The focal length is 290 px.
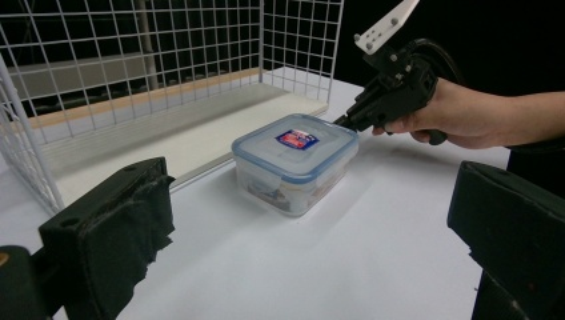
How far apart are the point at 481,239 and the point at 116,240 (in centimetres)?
9.3

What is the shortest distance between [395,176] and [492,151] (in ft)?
0.620

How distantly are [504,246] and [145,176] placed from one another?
9.5cm

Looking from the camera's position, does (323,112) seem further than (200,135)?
Yes

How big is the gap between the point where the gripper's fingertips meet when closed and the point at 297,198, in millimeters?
144

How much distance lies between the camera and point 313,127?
32.6 cm

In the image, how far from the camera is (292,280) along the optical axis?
214mm

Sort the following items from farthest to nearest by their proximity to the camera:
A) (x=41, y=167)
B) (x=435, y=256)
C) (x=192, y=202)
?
(x=192, y=202) > (x=435, y=256) > (x=41, y=167)

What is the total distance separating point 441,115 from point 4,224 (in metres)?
0.428

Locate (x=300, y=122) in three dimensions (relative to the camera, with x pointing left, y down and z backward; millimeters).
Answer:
(-21, -44, -336)

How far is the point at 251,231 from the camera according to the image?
0.832 ft

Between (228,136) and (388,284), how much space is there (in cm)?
24.8

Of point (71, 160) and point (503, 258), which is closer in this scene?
point (503, 258)

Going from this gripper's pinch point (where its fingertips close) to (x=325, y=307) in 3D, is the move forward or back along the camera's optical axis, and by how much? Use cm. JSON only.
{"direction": "forward", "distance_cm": 8.4}

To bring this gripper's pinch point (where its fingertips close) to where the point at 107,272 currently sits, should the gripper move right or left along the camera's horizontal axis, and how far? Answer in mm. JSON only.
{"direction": "left", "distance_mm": 47}

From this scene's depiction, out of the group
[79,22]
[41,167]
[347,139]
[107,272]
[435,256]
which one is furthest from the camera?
[79,22]

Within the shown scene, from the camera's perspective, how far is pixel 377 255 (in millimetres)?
240

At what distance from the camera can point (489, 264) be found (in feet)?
0.251

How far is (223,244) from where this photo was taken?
0.238 metres

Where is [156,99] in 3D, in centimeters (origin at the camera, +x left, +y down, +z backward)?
(20.8, -10.1, -47.5)

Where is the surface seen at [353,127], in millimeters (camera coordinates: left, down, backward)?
(-86, -40, -351)

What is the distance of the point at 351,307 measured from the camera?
0.651 ft

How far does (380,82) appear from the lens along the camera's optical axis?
34.4 cm

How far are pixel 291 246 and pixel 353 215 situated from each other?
0.074 meters

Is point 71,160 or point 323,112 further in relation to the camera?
point 323,112

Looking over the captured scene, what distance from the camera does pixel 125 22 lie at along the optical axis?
0.446 meters

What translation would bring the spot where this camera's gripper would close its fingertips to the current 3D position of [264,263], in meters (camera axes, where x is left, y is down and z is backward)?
(0.024, 0.073, -0.112)
